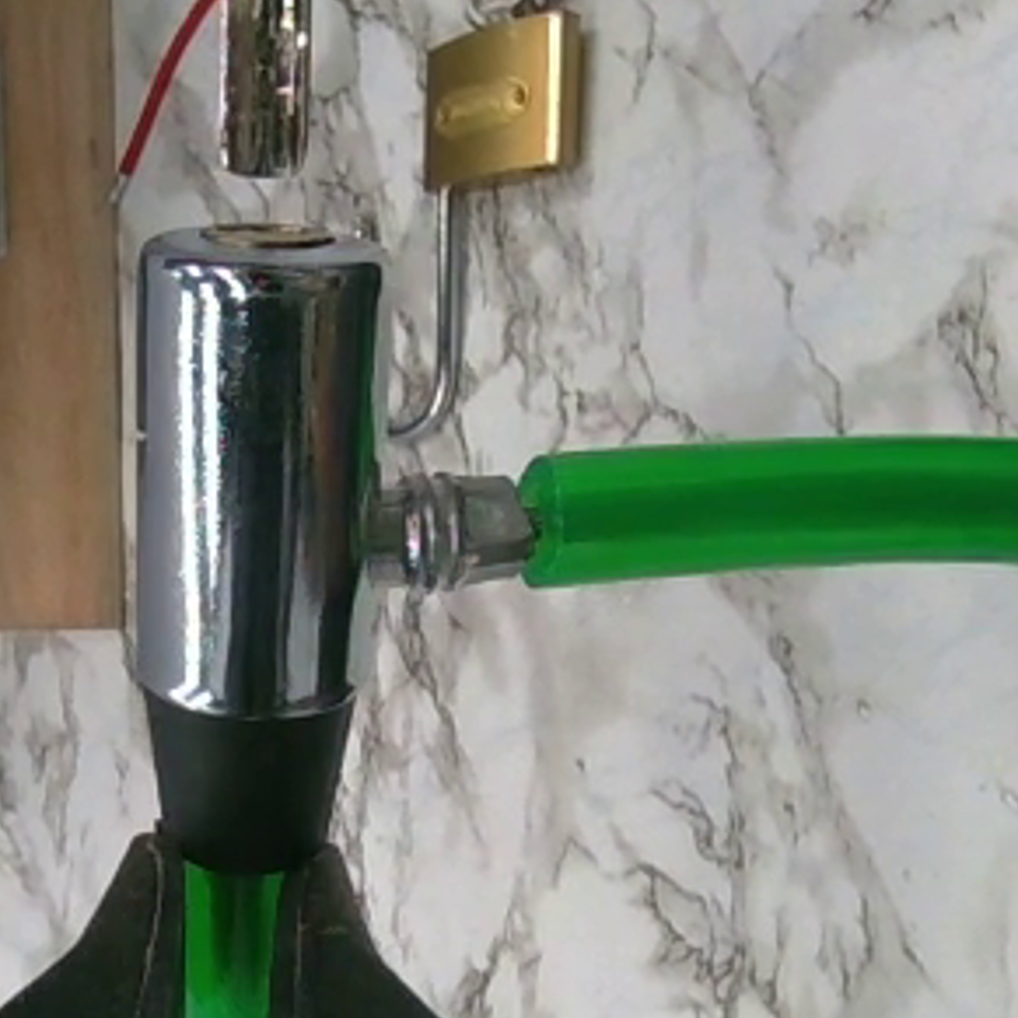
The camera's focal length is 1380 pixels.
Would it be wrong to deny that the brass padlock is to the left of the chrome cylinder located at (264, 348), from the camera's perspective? no
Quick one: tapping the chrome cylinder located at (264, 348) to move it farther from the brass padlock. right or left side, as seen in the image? right
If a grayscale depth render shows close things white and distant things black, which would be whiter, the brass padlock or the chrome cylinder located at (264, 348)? the chrome cylinder
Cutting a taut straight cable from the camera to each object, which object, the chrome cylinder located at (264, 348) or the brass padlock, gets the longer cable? the brass padlock
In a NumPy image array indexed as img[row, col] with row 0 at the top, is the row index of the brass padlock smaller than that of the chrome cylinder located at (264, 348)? yes
